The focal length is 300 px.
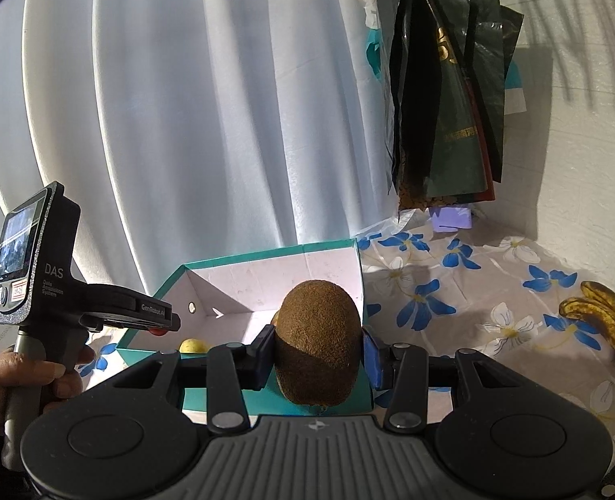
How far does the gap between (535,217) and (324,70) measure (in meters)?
0.496

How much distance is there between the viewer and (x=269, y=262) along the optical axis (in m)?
0.455

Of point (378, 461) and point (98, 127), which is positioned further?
point (98, 127)

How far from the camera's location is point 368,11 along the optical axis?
407mm

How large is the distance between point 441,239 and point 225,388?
59.5 cm

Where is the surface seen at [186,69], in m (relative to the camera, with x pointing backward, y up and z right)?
(-0.447, 0.330, -0.223)

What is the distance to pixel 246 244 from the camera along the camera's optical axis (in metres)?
0.629

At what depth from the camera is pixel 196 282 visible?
0.484m

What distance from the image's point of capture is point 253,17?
1.427 ft

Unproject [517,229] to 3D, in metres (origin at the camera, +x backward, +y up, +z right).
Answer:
(-0.517, 0.047, 0.437)

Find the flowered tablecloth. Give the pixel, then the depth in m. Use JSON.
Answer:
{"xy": [454, 295], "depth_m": 0.417}

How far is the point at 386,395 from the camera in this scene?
298 mm

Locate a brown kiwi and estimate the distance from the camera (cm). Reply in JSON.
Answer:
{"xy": [317, 344], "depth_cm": 11.1}

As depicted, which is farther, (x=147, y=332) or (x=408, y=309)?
(x=408, y=309)

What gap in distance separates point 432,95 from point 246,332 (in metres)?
0.441

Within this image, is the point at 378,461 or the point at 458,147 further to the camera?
the point at 458,147

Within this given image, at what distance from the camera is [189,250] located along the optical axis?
585 millimetres

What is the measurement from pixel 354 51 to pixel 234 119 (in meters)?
0.271

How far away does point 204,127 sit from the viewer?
508mm
